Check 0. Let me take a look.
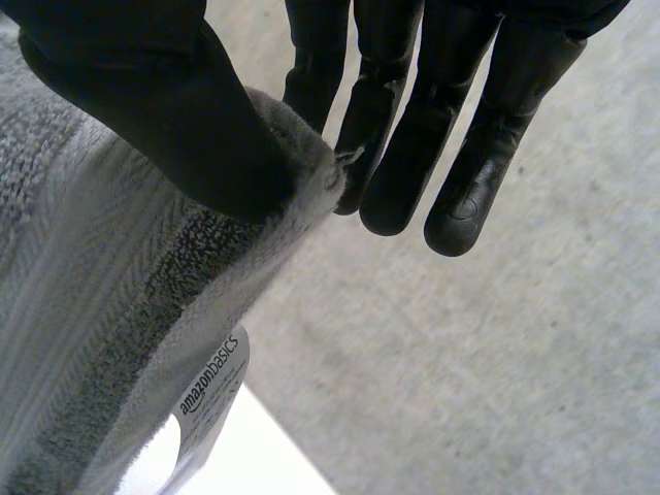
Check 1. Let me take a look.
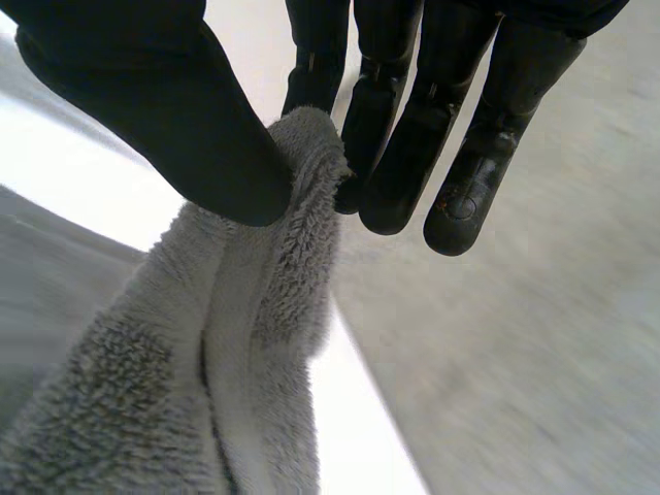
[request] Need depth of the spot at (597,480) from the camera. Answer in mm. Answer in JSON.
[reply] {"value_mm": 446}
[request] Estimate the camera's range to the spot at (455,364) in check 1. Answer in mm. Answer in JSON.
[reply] {"value_mm": 563}
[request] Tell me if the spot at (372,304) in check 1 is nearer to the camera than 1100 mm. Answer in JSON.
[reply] {"value": true}
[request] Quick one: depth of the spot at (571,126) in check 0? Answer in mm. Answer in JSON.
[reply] {"value_mm": 621}
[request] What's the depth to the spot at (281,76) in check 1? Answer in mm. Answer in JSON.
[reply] {"value_mm": 777}
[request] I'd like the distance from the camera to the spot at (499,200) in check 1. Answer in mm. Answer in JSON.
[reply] {"value_mm": 612}
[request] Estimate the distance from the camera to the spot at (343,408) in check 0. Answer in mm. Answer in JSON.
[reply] {"value_mm": 704}
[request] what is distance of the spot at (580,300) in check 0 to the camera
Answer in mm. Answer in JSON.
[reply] {"value_mm": 625}
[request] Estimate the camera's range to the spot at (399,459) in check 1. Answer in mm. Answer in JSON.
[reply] {"value_mm": 514}
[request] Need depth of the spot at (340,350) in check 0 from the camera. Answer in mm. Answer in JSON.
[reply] {"value_mm": 703}
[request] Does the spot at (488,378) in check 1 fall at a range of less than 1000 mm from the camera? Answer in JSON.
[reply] {"value": true}
